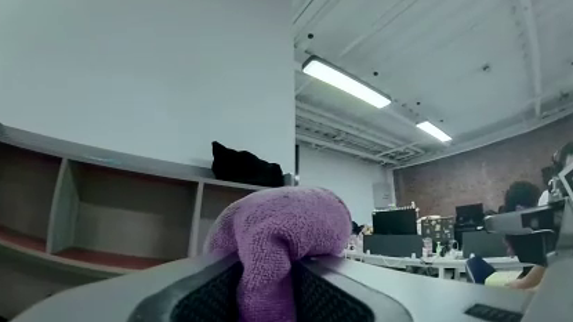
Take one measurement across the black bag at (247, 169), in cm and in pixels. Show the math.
Real size ≈ 21.2 cm
Opposite edges: (213, 158), (284, 181)
Apparent size = √((284 − 213)² + (181 − 158)²) = 75 px
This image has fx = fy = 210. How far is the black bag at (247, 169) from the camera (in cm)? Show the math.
Distance = focal length × real size ÷ apparent size = 210 × 21.2 ÷ 75 = 59.4 cm
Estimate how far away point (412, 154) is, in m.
4.532
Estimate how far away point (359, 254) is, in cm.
238.4
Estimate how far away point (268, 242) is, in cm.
8.3
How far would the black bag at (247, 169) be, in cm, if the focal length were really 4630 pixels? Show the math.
Distance = focal length × real size ÷ apparent size = 4630 × 21.2 ÷ 75 = 1308.7 cm
